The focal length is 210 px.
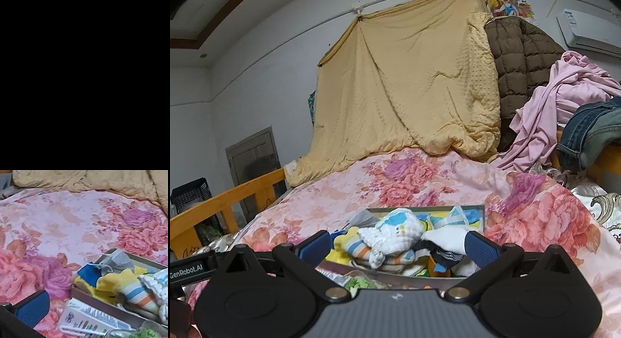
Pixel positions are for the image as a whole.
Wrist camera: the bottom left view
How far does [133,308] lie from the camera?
1.264ft

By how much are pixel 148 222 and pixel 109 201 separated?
191mm

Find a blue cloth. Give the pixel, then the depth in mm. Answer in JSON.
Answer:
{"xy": [89, 272], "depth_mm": 473}

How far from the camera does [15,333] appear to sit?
0.07 meters

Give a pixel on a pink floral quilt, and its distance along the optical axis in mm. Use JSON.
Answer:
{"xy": [8, 249], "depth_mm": 431}

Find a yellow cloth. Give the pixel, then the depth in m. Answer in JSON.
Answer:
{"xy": [113, 282], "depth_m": 0.404}

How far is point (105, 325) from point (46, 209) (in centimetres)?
46.8

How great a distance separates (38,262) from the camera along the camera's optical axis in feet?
1.50

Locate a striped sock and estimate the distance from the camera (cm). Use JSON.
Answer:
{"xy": [135, 295], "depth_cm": 37.6}

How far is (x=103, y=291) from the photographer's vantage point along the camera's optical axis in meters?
0.42

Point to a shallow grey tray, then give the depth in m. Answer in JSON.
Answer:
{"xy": [87, 295], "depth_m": 0.392}

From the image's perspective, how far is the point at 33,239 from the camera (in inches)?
20.14

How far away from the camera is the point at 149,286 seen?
37.7 cm

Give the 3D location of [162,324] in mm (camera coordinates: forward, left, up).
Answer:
(351, -138, -130)

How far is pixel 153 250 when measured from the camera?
698mm

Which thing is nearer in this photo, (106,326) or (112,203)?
(106,326)

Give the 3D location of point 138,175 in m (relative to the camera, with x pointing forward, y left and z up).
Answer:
(0.950, -0.252, 0.380)

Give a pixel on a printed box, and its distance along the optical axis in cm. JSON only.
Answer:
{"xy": [90, 322], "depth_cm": 31.5}

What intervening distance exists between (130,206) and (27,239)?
52.5cm

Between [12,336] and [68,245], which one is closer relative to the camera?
[12,336]

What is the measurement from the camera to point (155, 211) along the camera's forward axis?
0.86 m

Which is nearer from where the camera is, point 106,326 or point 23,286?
point 106,326

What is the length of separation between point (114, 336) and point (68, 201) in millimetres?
653
